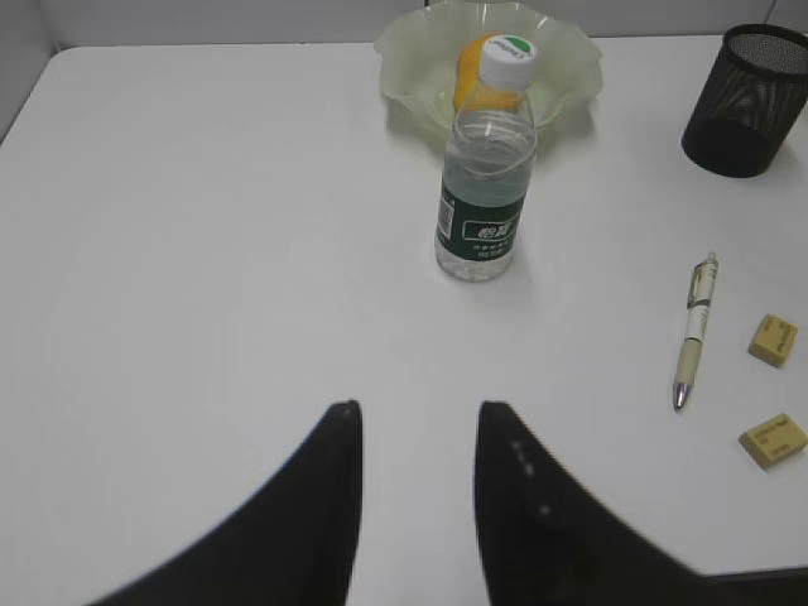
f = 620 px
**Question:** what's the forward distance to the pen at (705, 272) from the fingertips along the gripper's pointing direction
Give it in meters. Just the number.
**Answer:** 0.326

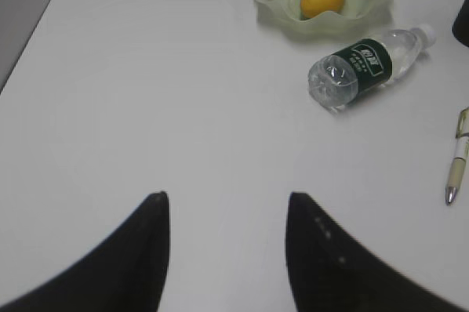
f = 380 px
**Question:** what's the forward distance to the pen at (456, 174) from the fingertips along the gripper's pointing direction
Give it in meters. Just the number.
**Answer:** 0.234

